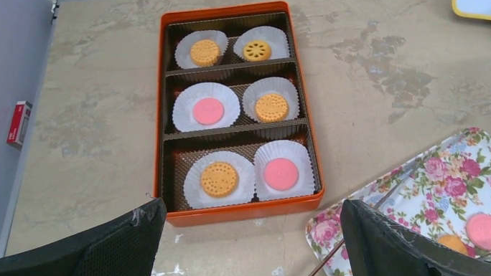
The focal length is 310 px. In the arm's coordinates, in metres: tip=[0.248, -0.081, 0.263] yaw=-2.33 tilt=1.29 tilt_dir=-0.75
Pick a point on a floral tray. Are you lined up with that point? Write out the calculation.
Floral tray: pixel (469, 187)
Spot straight below the gripper: (272, 267)
Gap right in the picture ≈ 0.261 m
Gap up in the picture ≈ 0.099 m
Picture right, in the arm's axes = (cos(yaw), sin(yaw)) = (cos(-2.33), sin(-2.33)) = (-0.688, -0.725)
Picture up, in the arm's axes = (-sin(yaw), cos(yaw)) = (0.725, -0.688)
Move = gap right * picture right + gap up * picture up = 0.261 * (-0.688, -0.725) + 0.099 * (0.725, -0.688) = (-0.108, -0.257) m
Target = tip + move = (0.248, -0.081) + (-0.108, -0.257) = (0.140, -0.338) m
Length of the move = sqrt((-0.108)^2 + (-0.257)^2) = 0.279 m
Lined up (within 0.02 m)? 0.279 >= 0.02, so no
